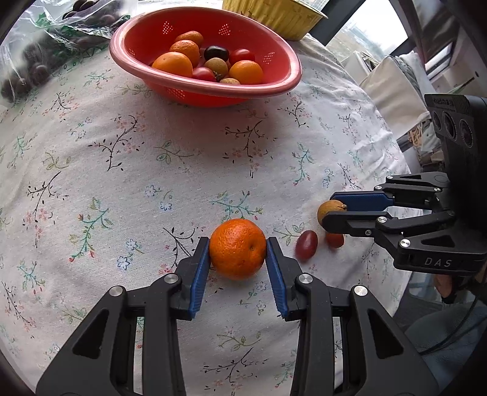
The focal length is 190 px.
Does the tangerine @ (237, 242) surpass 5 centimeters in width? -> nope
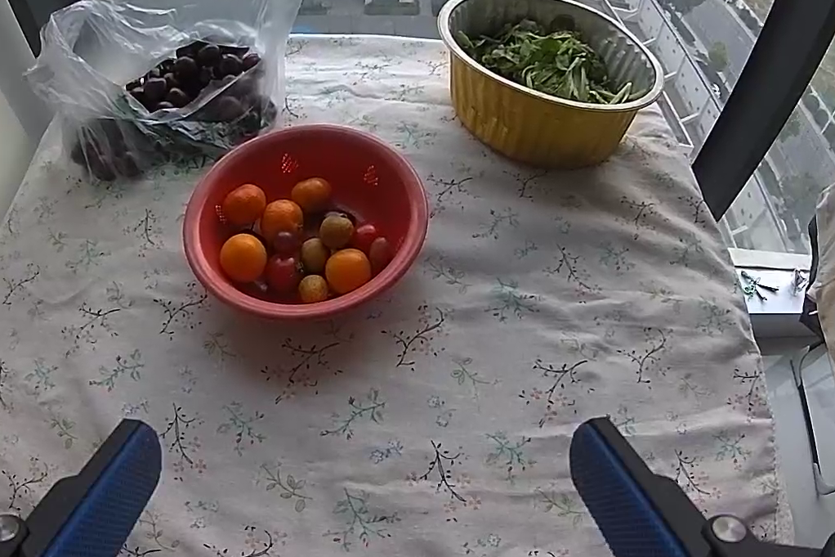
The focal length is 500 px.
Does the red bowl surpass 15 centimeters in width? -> yep
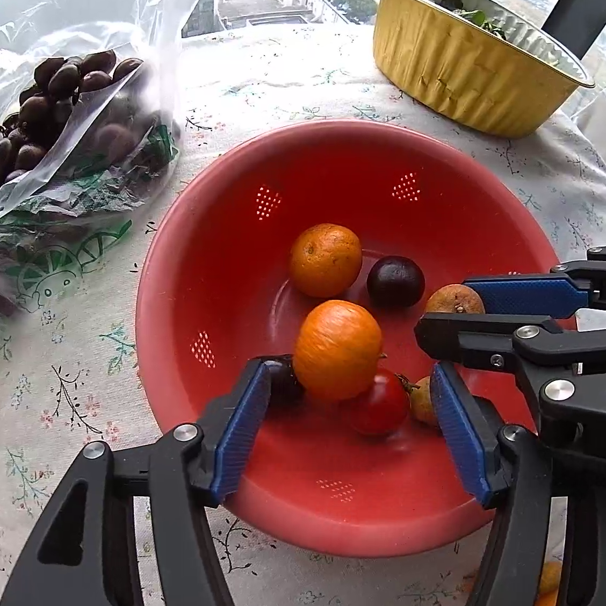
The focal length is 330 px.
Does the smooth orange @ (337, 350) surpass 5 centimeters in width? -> nope
